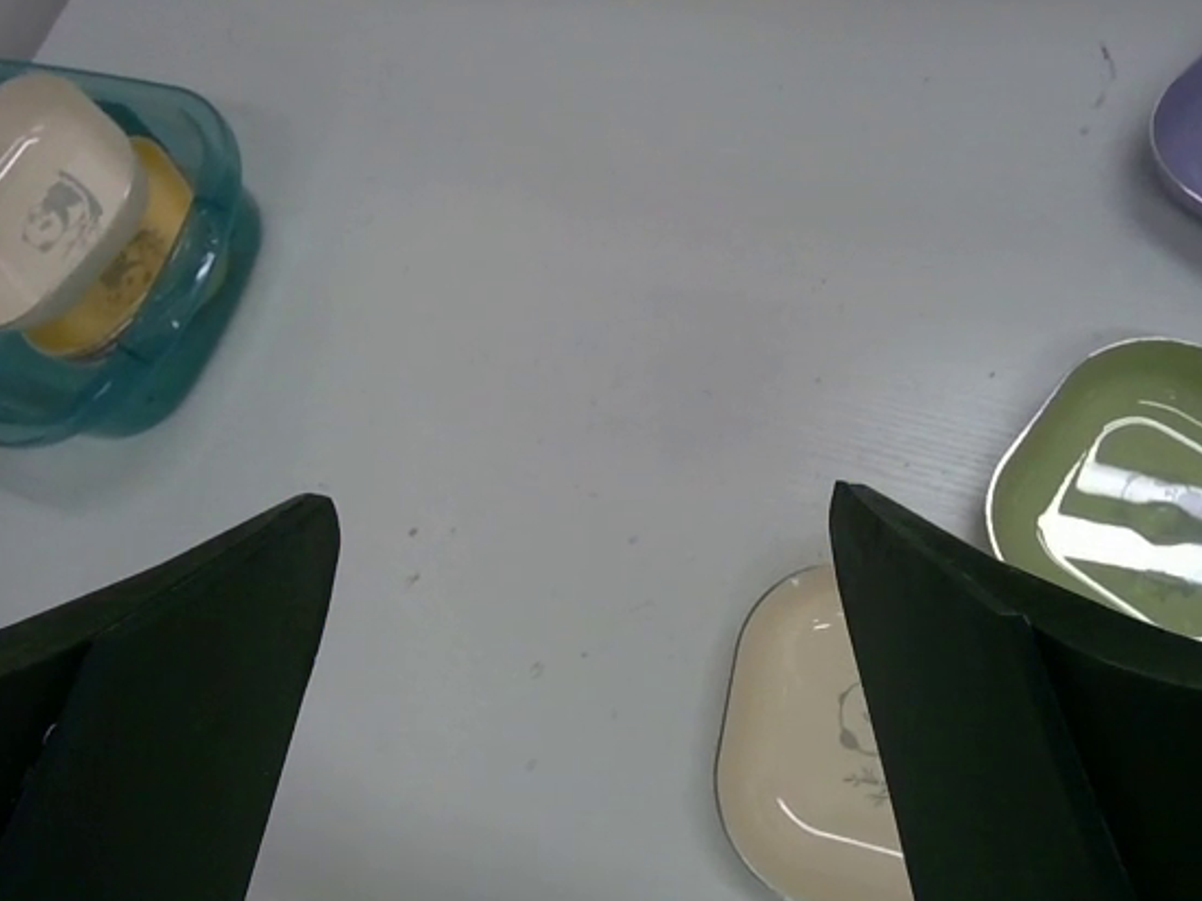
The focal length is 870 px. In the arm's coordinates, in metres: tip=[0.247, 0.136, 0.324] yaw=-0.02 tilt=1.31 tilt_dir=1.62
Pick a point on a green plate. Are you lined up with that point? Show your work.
Green plate: pixel (1168, 489)
Going straight down, the gripper lands at: (765, 685)
Error right in the image ~ 0.193 m
Error up in the image ~ 0.080 m
Image right, in the arm's axes = (cos(yaw), sin(yaw)) = (cos(-0.02), sin(-0.02)) = (1.000, -0.020)
Image up, in the arm's axes = (-sin(yaw), cos(yaw)) = (0.020, 1.000)
Move = error right * image right + error up * image up = 0.193 * (1.000, -0.020) + 0.080 * (0.020, 1.000) = (0.195, 0.076) m
Target = tip + move = (0.247, 0.136) + (0.195, 0.076) = (0.442, 0.212) m
Length of the move = sqrt(0.195**2 + 0.076**2) = 0.209 m
Lined up (within 0.02 m)? 0.209 >= 0.02, so no
